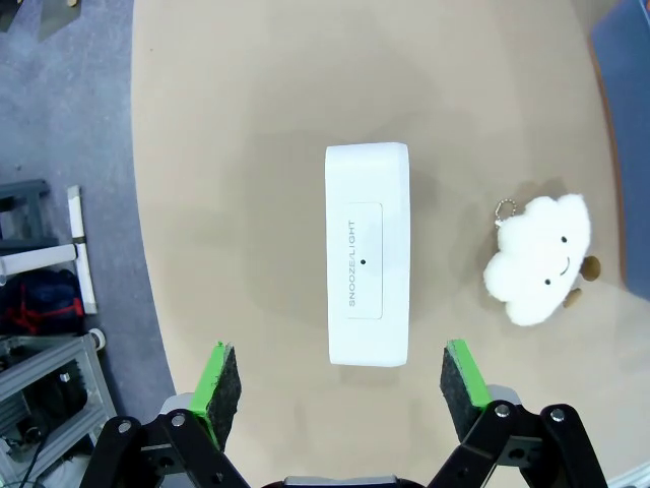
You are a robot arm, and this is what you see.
Estimate the true distance between the spot at pixel (486, 27) and the spot at pixel (439, 39). 4.6 cm
Can you tell how far the spot at pixel (180, 365) is from the camera? 29.4 cm
how far away is the spot at pixel (516, 339) from the camera in this shot 26.9 cm
I'd like the distance from the camera to the spot at pixel (570, 336). 26.5 cm
What is the distance between the spot at pixel (570, 336) and the spot at pixel (180, 365), measured point to point? 34.2 cm
If I'm looking through this camera, how far away is the spot at pixel (439, 39)? 24.8 cm
